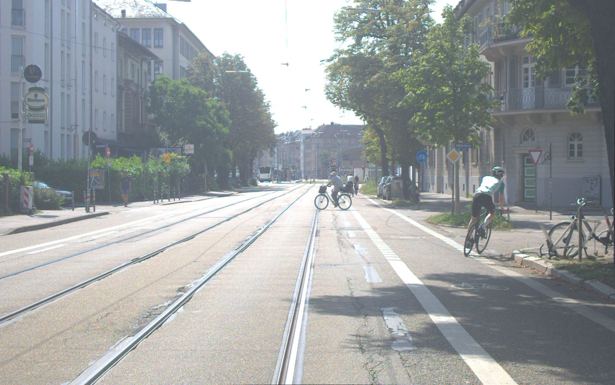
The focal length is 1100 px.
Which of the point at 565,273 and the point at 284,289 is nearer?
the point at 284,289

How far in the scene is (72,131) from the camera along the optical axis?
71.6m

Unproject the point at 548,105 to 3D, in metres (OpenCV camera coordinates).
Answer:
(11.35, -3.86, 51.30)

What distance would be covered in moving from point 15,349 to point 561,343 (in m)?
4.96

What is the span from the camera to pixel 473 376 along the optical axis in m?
8.26

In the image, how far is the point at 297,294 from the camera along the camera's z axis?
1401 centimetres

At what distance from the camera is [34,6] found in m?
64.3

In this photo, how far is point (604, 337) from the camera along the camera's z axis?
10.6 m

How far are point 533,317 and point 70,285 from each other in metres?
6.58

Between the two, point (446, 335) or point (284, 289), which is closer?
point (446, 335)

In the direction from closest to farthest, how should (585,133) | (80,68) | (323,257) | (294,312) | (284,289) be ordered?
(294,312) → (284,289) → (323,257) → (585,133) → (80,68)

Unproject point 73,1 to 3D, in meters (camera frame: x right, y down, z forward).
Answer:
(-15.31, -12.25, 72.46)

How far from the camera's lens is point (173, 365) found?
28.5 feet

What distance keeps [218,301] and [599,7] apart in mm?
7407

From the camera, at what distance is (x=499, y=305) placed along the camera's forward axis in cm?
1316

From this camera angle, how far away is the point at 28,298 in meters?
13.6

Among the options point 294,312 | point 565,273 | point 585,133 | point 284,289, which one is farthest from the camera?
point 585,133

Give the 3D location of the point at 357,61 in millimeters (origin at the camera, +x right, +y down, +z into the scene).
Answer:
(2918, -7113, 61954)

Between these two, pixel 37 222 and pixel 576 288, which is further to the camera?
pixel 37 222

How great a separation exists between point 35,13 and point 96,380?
194 ft

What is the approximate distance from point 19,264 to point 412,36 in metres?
39.2

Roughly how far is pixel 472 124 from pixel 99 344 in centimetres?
3029

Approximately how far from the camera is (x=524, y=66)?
5279 cm
